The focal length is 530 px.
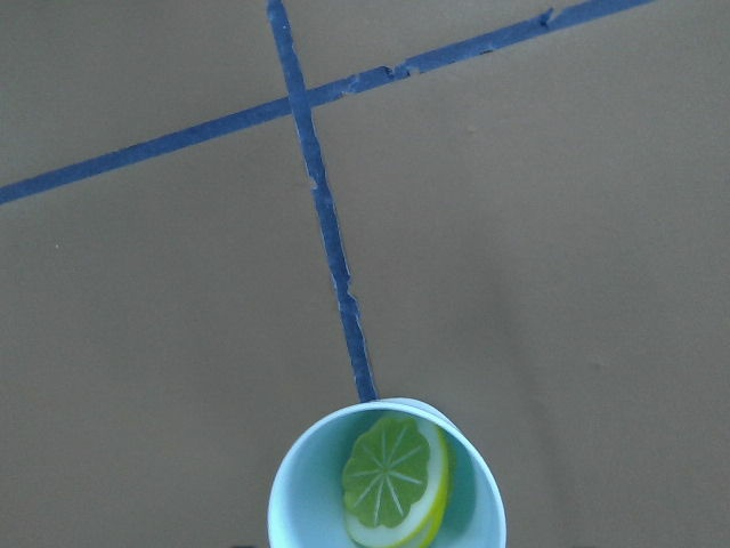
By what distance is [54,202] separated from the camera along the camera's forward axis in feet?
0.960

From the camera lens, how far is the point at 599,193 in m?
0.249

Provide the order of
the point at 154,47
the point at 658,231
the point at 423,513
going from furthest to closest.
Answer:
the point at 154,47
the point at 658,231
the point at 423,513

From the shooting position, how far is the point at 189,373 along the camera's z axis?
0.272 metres

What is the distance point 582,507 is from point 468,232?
0.136 metres

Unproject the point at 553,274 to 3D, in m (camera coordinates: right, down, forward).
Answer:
(0.088, 0.001, 0.249)

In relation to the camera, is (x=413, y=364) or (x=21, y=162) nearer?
(x=413, y=364)

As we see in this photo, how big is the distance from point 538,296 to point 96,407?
0.234 m

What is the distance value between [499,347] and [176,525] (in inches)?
7.28

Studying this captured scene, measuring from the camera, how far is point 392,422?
0.213 meters

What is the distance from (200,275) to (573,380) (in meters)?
0.191

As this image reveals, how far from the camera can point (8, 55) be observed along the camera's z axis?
30.5 centimetres

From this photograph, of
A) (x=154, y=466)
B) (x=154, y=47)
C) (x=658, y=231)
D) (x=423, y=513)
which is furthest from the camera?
(x=154, y=47)

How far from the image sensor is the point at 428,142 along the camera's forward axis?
0.263 meters

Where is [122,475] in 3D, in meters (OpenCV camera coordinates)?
(-0.127, 0.105, 0.273)

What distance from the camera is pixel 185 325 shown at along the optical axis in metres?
0.275

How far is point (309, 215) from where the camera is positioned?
0.270m

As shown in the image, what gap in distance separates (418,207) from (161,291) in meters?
0.141

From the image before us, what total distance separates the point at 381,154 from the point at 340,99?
3.7 centimetres

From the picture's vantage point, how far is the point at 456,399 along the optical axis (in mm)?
251

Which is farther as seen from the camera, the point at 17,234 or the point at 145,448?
the point at 17,234

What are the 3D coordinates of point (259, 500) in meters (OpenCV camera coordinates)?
(-0.053, 0.113, 0.261)

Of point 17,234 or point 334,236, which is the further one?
point 17,234
